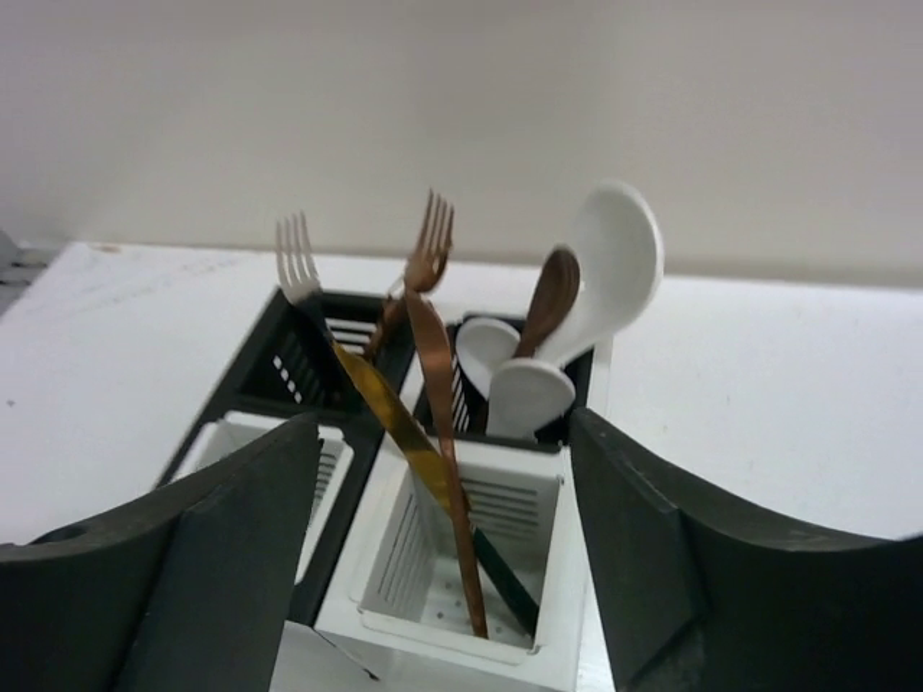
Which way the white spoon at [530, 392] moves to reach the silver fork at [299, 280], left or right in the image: left.
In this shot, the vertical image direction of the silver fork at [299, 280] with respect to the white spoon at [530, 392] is up.
